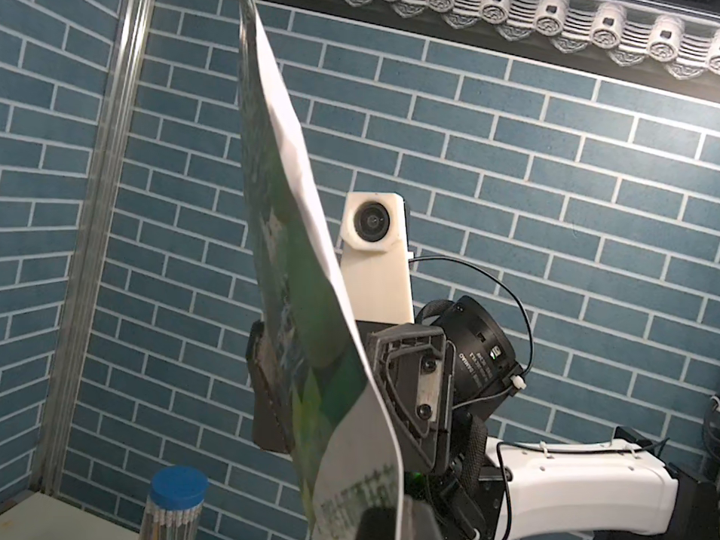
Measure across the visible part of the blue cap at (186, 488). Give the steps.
Actual size: about 6.4 cm
Edges: (151, 488), (206, 488)
Size in pixels = 206 - 151 = 55 px
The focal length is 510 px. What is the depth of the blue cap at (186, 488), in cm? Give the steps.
Depth = focal length * actual size / size in pixels = 510 * 6.4 / 55 = 59.3 cm
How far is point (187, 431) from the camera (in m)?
0.846
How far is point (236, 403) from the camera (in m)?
0.830
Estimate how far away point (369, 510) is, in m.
0.087
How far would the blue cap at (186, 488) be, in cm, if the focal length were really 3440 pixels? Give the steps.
Depth = focal length * actual size / size in pixels = 3440 * 6.4 / 55 = 400.3 cm
